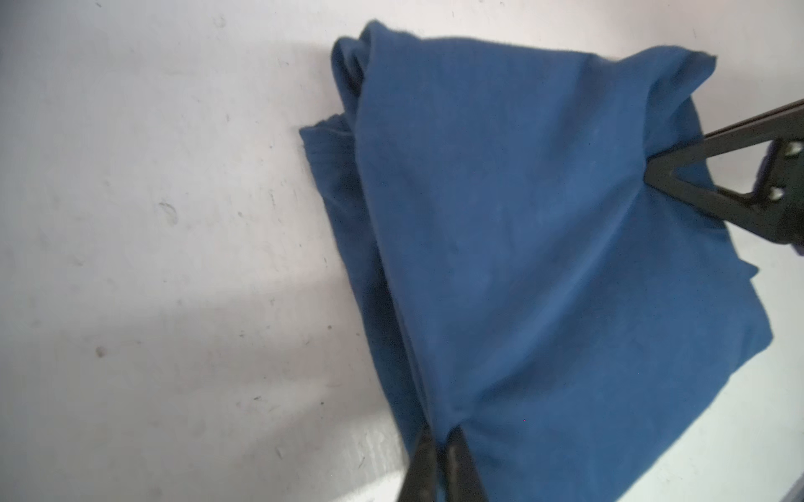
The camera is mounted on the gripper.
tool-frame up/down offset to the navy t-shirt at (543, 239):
4 centimeters up
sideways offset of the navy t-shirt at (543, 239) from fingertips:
5 centimeters right
